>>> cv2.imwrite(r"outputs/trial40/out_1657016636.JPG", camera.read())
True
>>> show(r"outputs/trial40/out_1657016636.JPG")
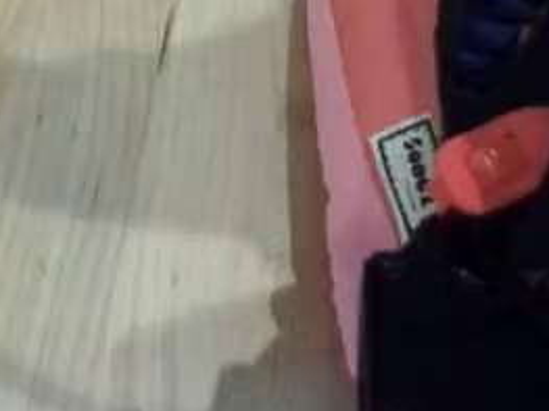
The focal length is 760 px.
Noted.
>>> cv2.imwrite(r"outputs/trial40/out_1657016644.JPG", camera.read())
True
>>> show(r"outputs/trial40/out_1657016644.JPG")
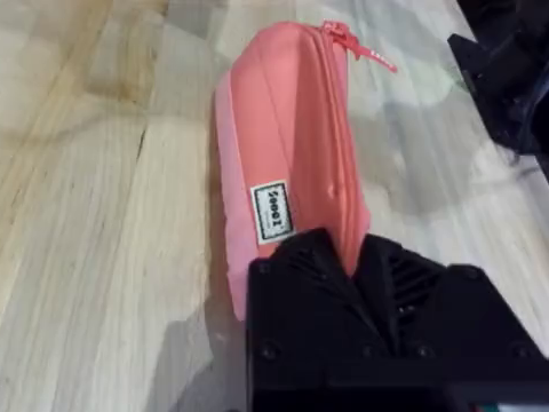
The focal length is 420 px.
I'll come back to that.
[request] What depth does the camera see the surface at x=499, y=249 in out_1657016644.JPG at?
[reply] Approximately 393 millimetres.
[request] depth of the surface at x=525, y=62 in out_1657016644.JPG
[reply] I'd say 505 millimetres.
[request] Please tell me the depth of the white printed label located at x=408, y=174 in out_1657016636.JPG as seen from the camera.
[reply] Close to 213 millimetres.
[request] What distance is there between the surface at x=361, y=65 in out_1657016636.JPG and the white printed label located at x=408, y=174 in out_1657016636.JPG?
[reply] About 37 millimetres, straight-line.
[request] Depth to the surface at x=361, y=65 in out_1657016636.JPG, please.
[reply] The depth is 225 millimetres.
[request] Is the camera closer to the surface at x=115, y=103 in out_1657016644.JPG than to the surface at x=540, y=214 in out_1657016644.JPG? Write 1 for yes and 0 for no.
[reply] 1
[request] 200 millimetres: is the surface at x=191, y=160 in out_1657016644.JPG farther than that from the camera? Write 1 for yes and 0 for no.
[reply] 1
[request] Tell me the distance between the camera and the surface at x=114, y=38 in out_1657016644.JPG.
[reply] It's 323 millimetres away.
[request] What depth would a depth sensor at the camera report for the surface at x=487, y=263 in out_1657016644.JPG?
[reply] Approximately 375 millimetres.
